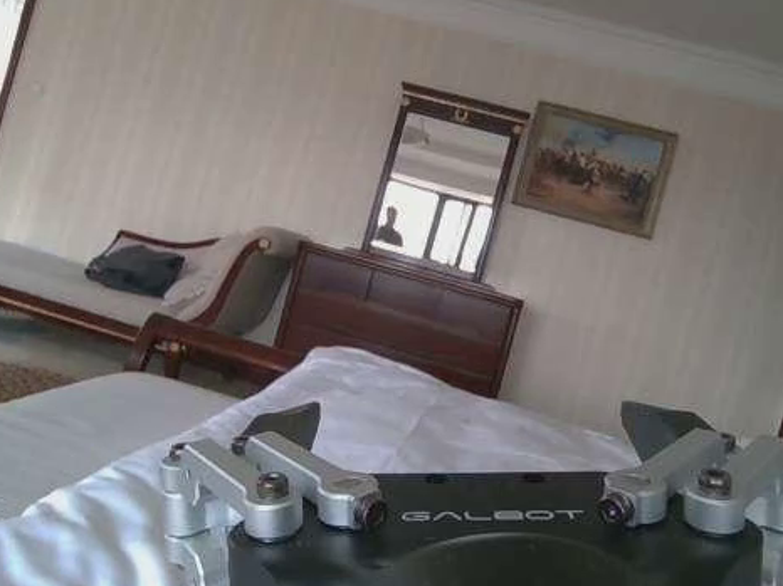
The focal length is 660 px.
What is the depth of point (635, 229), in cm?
369.6
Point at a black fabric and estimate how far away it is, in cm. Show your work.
Location: (140, 271)
Edge pixels: (92, 260), (176, 277)
Size in pixels = sqrt((176 - 92)**2 + (277 - 260)**2) = 86 px
True size ~ 43.9 cm
Distance = focal length * true size / size in pixels = 660 * 43.9 / 86 = 336.9 cm
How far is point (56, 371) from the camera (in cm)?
300.2
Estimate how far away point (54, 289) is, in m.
3.15
